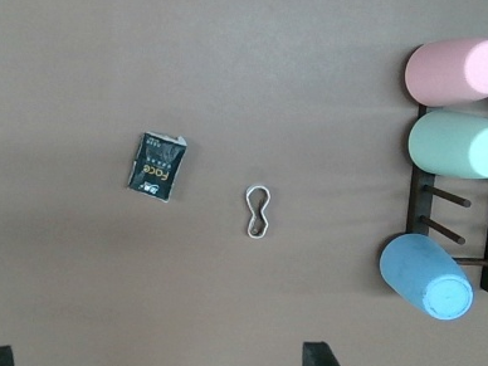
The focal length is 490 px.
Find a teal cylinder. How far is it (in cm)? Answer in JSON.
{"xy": [458, 145], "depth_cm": 50.9}
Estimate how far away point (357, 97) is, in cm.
60.8
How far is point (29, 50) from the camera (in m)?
0.607
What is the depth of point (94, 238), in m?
0.646
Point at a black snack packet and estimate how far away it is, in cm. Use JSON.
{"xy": [159, 157], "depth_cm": 60.9}
